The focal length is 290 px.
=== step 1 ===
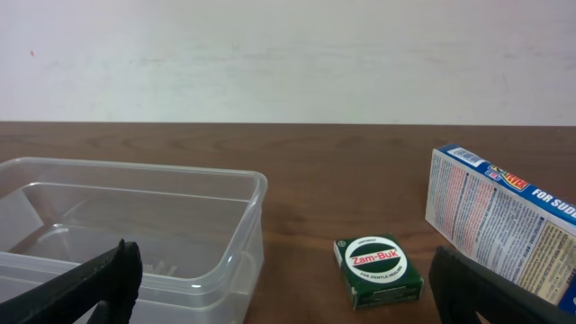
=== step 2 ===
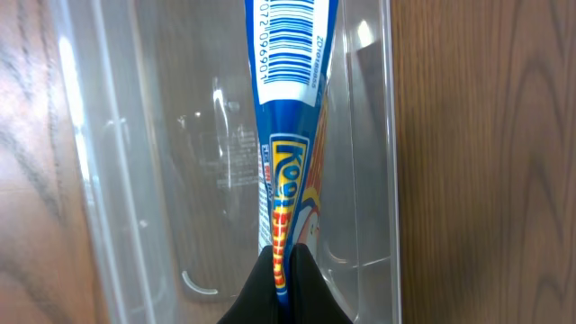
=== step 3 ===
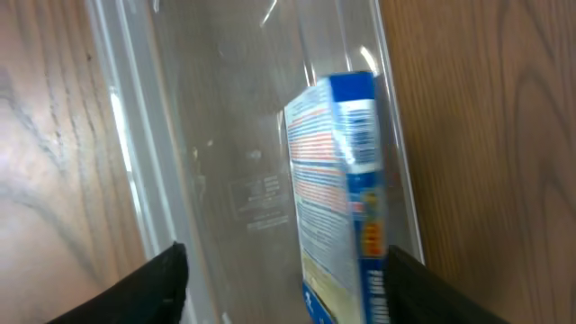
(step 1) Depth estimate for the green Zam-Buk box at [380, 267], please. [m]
0.266 m

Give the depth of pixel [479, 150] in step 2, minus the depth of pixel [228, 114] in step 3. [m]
0.054 m

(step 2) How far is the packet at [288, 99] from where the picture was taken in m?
0.083 m

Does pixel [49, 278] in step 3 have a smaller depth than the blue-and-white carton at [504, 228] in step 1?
yes

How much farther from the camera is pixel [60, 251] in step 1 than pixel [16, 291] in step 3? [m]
0.144 m

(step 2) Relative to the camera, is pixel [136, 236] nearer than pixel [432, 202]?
yes

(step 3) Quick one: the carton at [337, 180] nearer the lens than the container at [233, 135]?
yes

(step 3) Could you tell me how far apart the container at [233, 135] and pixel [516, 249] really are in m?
0.309 m

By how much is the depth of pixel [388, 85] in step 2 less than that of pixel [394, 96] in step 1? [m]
0.308 m

